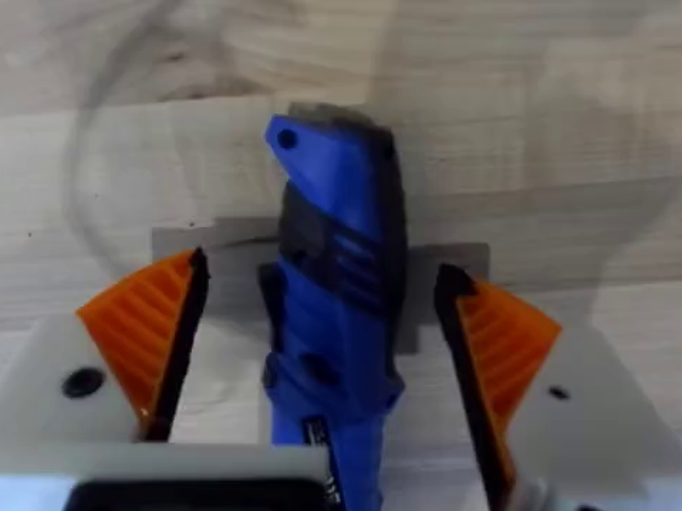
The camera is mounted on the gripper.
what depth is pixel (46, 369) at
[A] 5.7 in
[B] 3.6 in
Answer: [A] 5.7 in
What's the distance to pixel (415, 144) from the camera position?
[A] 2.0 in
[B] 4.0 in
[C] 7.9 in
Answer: [C] 7.9 in
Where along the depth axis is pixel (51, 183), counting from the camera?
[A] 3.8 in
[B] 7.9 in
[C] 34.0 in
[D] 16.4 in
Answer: [B] 7.9 in
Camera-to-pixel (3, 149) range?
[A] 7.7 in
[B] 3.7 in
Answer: [A] 7.7 in
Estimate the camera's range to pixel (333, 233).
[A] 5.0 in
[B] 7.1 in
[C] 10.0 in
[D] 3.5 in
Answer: [B] 7.1 in
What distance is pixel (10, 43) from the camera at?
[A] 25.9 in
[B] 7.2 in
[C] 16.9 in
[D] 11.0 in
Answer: [B] 7.2 in
